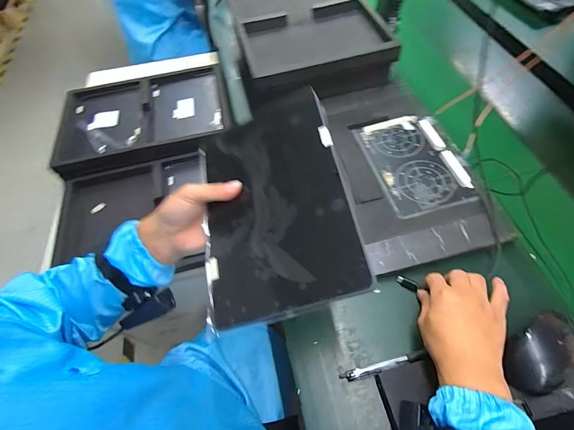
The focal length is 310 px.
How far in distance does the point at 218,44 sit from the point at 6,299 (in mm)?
742

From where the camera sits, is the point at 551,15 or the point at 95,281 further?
the point at 551,15

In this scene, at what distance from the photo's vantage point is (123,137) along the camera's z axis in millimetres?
748

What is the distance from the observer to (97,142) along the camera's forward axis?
0.73m

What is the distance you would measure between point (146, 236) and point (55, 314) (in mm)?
130

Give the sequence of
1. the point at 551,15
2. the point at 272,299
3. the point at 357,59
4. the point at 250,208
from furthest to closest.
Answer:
the point at 551,15 → the point at 357,59 → the point at 250,208 → the point at 272,299

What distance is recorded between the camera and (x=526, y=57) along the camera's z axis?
0.73 m

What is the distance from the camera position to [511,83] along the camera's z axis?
73.6 centimetres

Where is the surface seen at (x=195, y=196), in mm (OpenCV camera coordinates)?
(-107, -21, 361)

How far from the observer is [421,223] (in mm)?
475

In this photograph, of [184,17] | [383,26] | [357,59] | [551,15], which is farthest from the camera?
[184,17]

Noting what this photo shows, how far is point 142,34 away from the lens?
3.510 ft

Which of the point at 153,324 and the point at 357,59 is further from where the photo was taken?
the point at 153,324

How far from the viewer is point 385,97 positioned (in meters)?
0.62

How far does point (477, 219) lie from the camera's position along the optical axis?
470mm

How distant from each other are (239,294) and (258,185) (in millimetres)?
125

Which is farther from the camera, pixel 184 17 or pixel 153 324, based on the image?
pixel 184 17

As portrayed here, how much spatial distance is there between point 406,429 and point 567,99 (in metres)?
0.78

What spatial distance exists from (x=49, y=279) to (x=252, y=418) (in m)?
0.36

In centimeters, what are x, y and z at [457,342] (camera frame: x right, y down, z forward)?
(18.1, 13.6, 32.6)

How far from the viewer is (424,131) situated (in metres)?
0.56

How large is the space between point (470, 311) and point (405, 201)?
0.20 metres

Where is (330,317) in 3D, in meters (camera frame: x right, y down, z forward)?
(0.063, 0.148, 0.439)
